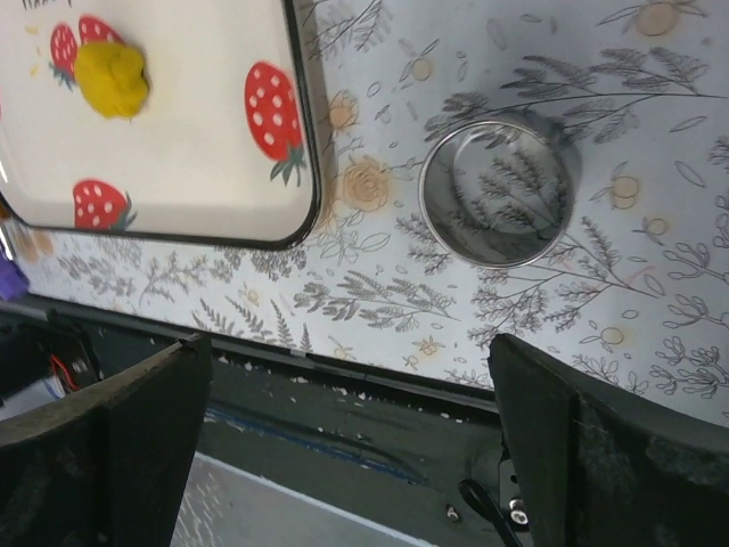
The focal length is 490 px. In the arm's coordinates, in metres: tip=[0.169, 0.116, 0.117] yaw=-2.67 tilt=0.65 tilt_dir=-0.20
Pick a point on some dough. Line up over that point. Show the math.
Dough: pixel (108, 65)
Where the gripper would land: (465, 228)
Offset right in the picture ~ -0.209 m
Offset up in the picture ~ 0.064 m
Picture right, in the arm's axes = (cos(yaw), sin(yaw)) = (cos(-2.67), sin(-2.67)) = (-0.891, -0.454)
Picture up, in the arm's axes = (-sin(yaw), cos(yaw)) = (0.454, -0.891)
Move = offset right * picture right + offset up * picture up = -0.209 * (-0.891, -0.454) + 0.064 * (0.454, -0.891) = (0.215, 0.038) m
New position = tip + move = (0.169, 0.116) + (0.215, 0.038) = (0.384, 0.154) m
Distance to move = sqrt(0.215**2 + 0.038**2) = 0.218 m
Lined up before the move (within 0.02 m)? 0.218 >= 0.02, so no
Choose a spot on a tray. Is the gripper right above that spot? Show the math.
Tray: pixel (196, 171)
Where the gripper would land: (465, 228)
Offset right in the picture ~ -0.178 m
Offset up in the picture ~ 0.000 m
Picture right, in the arm's axes = (cos(yaw), sin(yaw)) = (cos(-2.67), sin(-2.67)) = (-0.891, -0.454)
Picture up, in the arm's axes = (-sin(yaw), cos(yaw)) = (0.454, -0.891)
Move = offset right * picture right + offset up * picture up = -0.178 * (-0.891, -0.454) + 0.000 * (0.454, -0.891) = (0.159, 0.081) m
New position = tip + move = (0.169, 0.116) + (0.159, 0.081) = (0.328, 0.197) m
Distance to move = sqrt(0.159**2 + 0.081**2) = 0.178 m
Lined up (within 0.02 m)? 0.178 >= 0.02, so no
